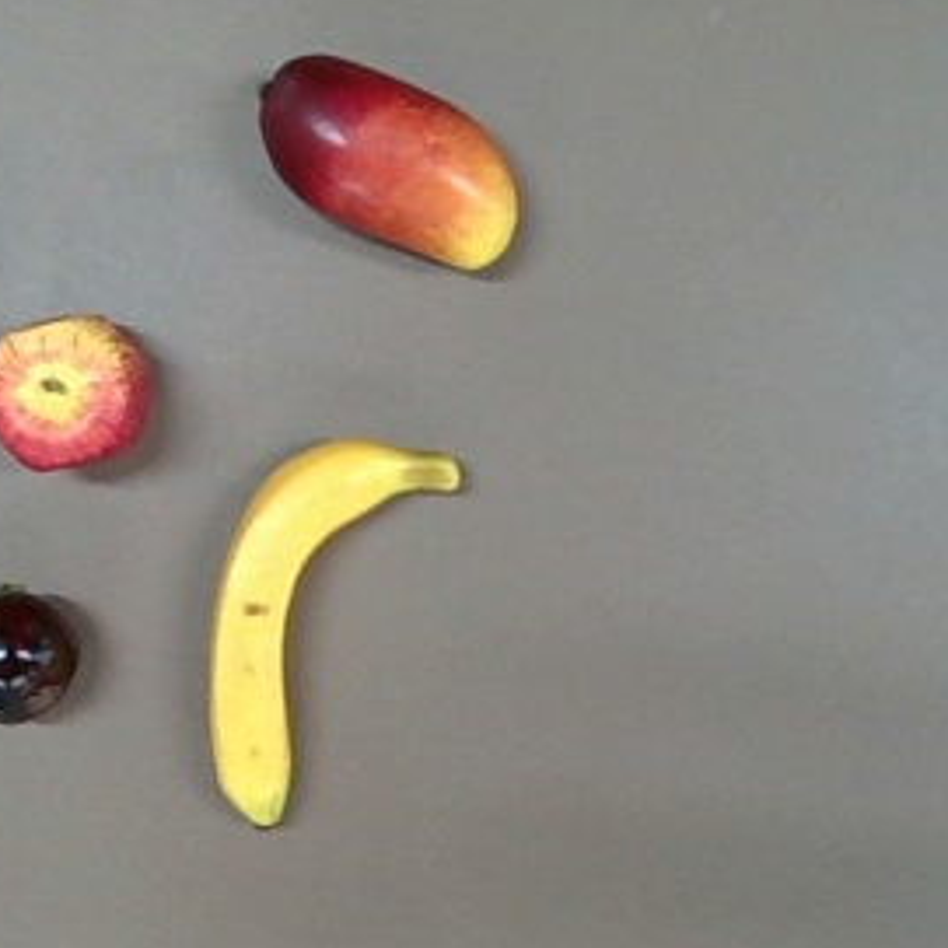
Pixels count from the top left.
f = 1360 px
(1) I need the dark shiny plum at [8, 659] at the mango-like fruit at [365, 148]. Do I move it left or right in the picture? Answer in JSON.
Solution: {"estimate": "right"}
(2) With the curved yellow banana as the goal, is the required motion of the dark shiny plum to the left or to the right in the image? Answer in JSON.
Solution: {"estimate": "right"}
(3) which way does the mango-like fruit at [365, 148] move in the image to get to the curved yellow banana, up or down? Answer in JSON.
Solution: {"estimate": "down"}
